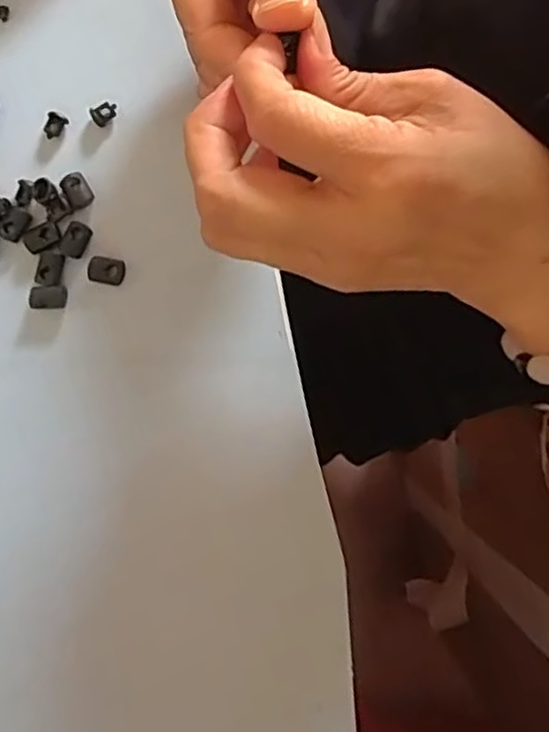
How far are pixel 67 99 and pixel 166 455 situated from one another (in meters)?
0.160

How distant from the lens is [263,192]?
0.655ft

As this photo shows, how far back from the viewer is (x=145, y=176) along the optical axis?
29.3 centimetres

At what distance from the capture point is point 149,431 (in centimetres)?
29.3

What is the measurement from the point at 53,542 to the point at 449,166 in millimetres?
210

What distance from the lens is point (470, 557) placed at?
747 millimetres

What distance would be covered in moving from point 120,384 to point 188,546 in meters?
0.068

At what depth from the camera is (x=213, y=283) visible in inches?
11.80

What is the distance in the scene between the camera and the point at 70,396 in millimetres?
292

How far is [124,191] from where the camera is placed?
0.957 feet

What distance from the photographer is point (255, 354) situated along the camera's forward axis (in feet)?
0.976

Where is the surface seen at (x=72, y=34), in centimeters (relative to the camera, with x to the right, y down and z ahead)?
(-9.4, -15.3, 28.3)

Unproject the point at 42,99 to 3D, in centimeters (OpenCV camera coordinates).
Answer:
(-10.6, -12.1, 28.3)

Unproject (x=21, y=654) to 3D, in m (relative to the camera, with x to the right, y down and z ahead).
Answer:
(-0.099, 0.103, 0.292)

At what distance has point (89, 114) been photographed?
286 millimetres

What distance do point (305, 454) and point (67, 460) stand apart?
9.6cm
